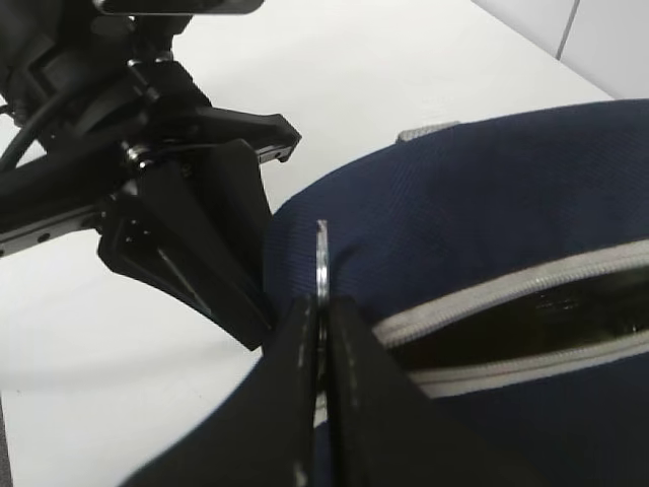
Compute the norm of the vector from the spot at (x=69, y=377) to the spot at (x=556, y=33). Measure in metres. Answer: 0.566 metres
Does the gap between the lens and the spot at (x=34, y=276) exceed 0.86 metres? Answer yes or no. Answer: no
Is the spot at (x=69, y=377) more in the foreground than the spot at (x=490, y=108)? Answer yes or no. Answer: yes
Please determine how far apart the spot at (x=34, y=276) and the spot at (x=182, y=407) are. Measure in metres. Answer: 0.189 metres
